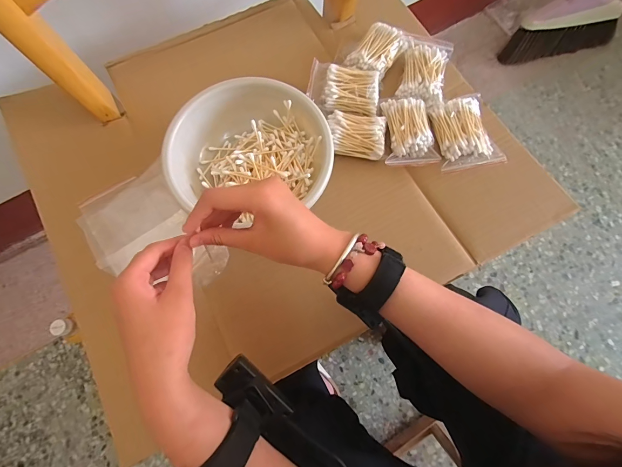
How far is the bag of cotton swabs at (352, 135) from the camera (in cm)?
41.3
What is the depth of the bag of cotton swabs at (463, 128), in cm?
40.9
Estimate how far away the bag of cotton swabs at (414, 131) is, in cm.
41.2
